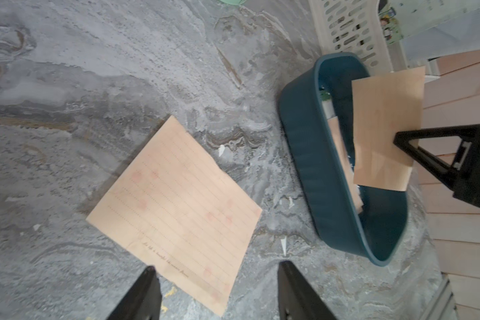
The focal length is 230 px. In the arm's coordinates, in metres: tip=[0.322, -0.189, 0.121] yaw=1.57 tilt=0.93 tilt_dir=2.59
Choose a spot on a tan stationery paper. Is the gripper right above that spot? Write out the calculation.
Tan stationery paper: at (174, 211)
Spot straight below the gripper: (144, 245)
Gap right in the image ≈ 0.024 m
Gap up in the image ≈ 0.024 m
Image right, in the arm's axes = (cos(yaw), sin(yaw)) = (cos(1.57), sin(1.57)) = (0.001, 1.000)
Image up, in the arm's axes = (-sin(yaw), cos(yaw)) = (-1.000, 0.001)
Move = gap right * image right + gap up * image up = 0.024 * (0.001, 1.000) + 0.024 * (-1.000, 0.001) = (-0.024, 0.024) m
New position = tip + move = (0.322, -0.189) + (-0.024, 0.024) = (0.298, -0.165) m
Length of the move = sqrt((-0.024)^2 + 0.024^2) = 0.034 m
Lined up (within 0.02 m)? 0.034 >= 0.02, so no
